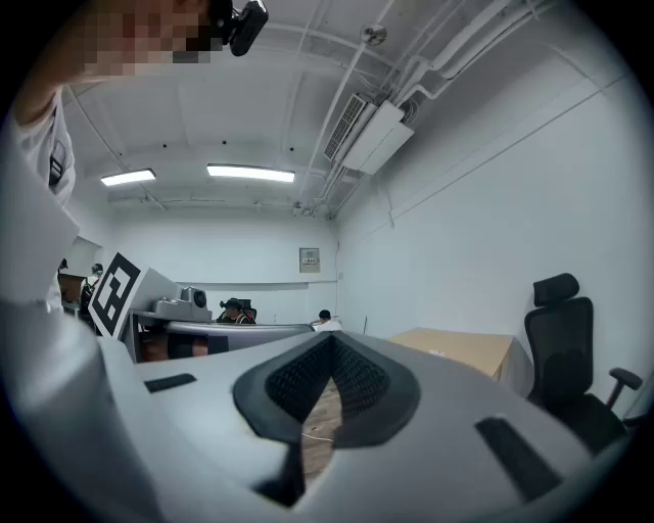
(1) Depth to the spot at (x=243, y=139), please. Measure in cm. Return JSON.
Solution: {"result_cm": 176.4}
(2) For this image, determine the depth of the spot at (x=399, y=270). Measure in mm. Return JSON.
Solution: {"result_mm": 1841}
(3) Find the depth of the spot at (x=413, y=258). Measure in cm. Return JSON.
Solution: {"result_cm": 163.0}
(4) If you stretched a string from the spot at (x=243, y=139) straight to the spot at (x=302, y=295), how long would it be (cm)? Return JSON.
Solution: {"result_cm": 298.6}
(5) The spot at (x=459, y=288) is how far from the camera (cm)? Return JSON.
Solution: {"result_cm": 112.1}
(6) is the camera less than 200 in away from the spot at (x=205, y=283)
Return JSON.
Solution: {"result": true}
